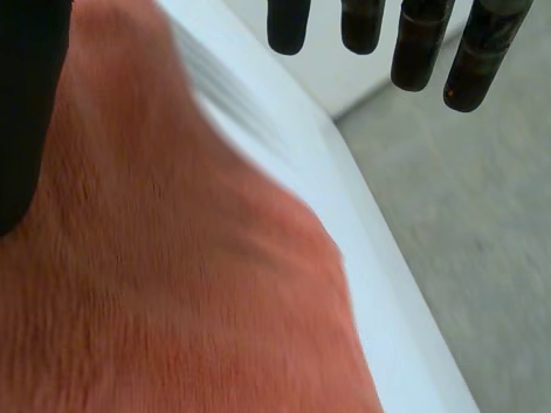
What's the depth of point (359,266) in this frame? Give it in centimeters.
About 45.9 centimeters.
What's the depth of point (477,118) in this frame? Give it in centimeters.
About 70.4 centimeters.
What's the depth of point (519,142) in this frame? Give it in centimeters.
About 65.0 centimeters.
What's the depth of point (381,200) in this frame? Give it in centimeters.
About 74.1 centimeters.
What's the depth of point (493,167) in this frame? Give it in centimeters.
About 65.6 centimeters.
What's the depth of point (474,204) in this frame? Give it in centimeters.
About 65.0 centimeters.
